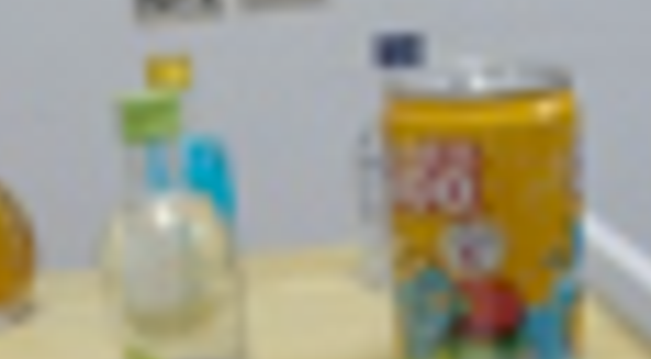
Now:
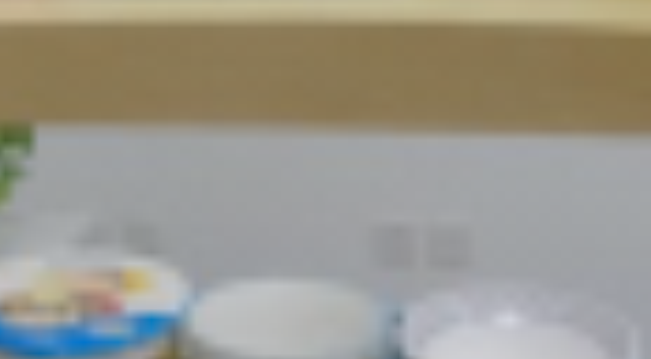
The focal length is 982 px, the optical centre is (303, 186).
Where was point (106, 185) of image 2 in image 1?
out of view
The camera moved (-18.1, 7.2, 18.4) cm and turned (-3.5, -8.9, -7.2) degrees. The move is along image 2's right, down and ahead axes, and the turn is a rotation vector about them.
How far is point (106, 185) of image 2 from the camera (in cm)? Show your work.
In image 1: out of view, so can't triangulate
Depth ≈ 204.8 cm
